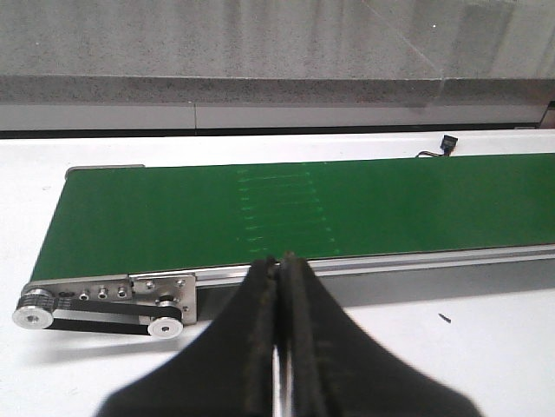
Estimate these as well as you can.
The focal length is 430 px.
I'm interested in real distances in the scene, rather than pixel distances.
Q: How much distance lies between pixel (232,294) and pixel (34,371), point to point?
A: Looks like 17.9 cm.
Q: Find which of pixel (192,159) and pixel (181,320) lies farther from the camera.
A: The more distant is pixel (192,159).
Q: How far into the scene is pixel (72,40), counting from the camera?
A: Around 66.2 cm.
